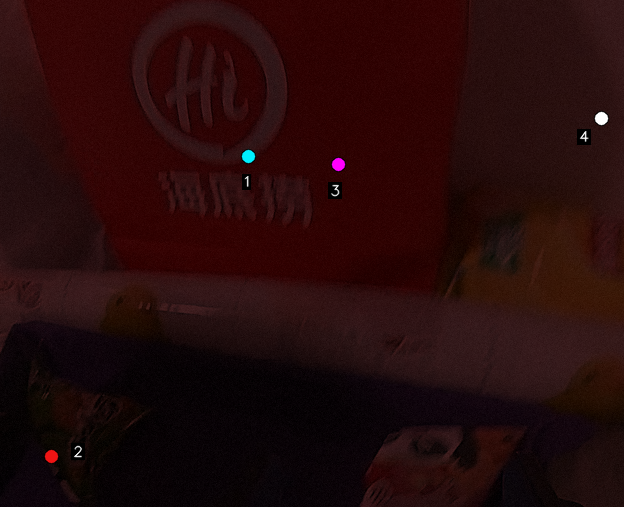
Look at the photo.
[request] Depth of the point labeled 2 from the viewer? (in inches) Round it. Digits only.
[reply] 8
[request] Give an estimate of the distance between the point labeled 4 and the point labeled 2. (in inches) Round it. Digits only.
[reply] 15
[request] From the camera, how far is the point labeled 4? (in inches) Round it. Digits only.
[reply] 10
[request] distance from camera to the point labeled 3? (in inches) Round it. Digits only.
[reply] 8
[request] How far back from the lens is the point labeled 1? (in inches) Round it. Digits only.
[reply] 9
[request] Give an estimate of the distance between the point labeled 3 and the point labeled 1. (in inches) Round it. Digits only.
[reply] 2
